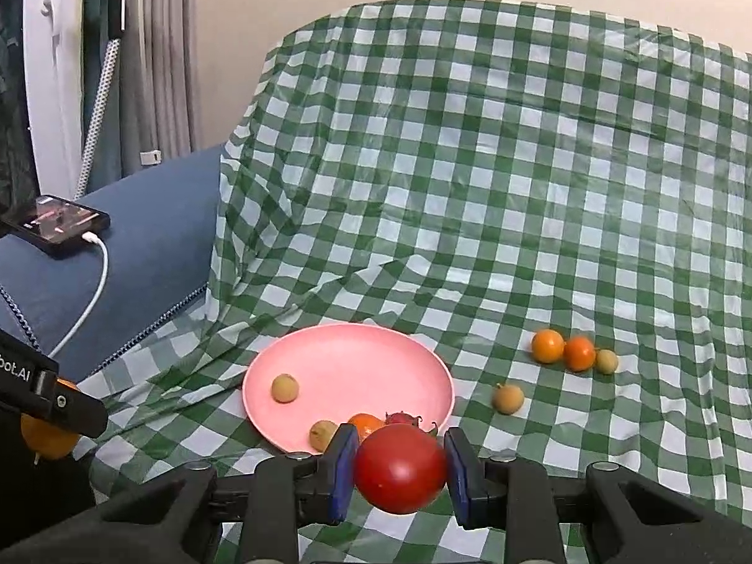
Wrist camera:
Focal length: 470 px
relative to the pink bowl seen at x=350, y=370, is the yellowish fruit seen at x=508, y=398 left or right in the picture?
right
Which way, up or down in the image, would the green-and-white checked cloth seen at x=463, y=177 have to slide to end up at the red tomato seen at x=401, y=468?
down
Is the red tomato seen at x=401, y=468 too wide relative to a 4 cm gripper opening? Write 1 for yes and 0 for no.
0
